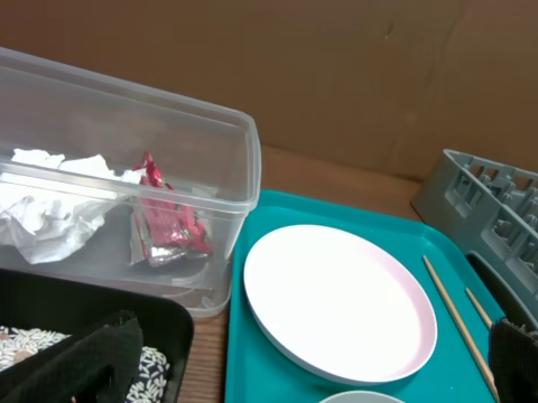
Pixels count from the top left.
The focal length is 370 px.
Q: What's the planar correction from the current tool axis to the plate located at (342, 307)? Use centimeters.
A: Right 2.4 cm; down 16.9 cm
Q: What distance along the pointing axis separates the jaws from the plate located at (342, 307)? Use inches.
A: 7.7 in
